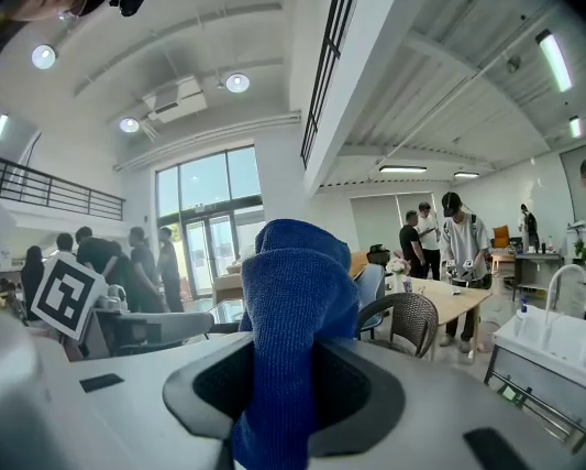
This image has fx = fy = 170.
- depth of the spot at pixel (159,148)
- 3.830 metres
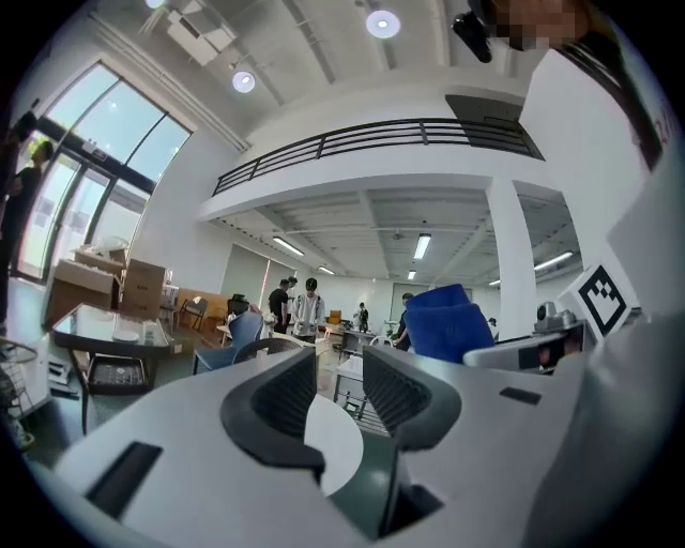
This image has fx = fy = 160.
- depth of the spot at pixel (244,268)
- 4.562 metres
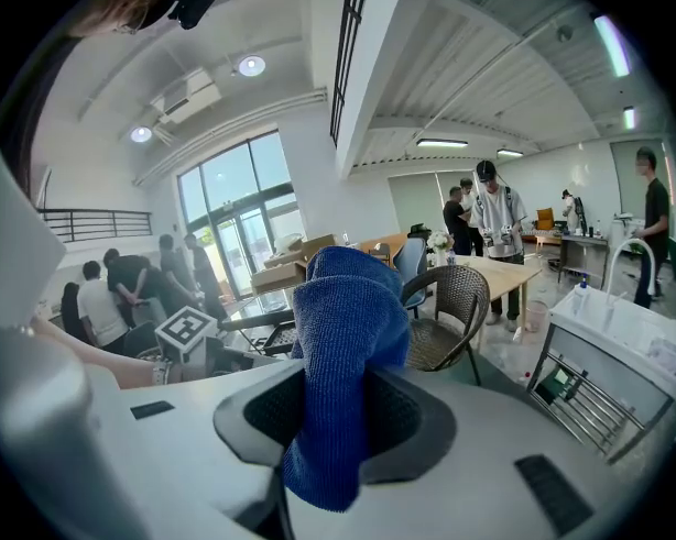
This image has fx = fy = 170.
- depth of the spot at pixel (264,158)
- 3.826 metres
